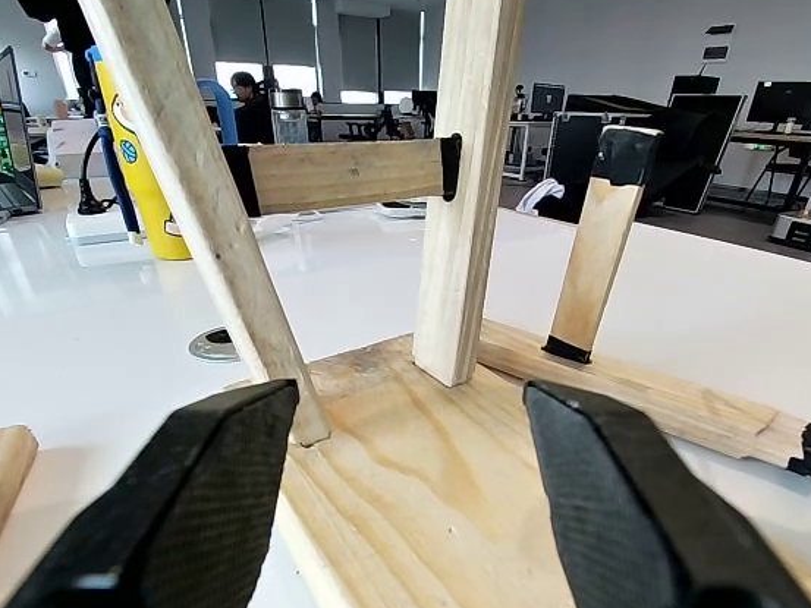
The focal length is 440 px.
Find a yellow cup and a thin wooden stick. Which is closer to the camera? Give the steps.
Yellow cup: at (166, 242), depth: about 51.3 cm
Thin wooden stick: at (126, 15), depth: about 11.9 cm
Depths: 11.9 < 51.3
Closer to the camera: thin wooden stick
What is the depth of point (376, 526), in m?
0.156
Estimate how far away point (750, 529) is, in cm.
5.4
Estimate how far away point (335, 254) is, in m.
0.541
